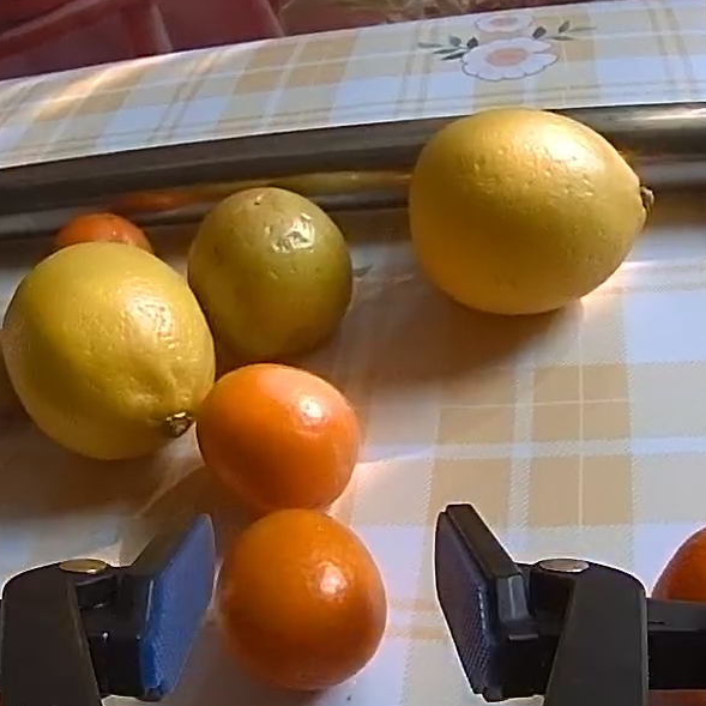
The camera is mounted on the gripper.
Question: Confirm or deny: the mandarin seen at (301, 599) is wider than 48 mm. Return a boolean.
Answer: False

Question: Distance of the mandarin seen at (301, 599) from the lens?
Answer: Approximately 17.2 cm

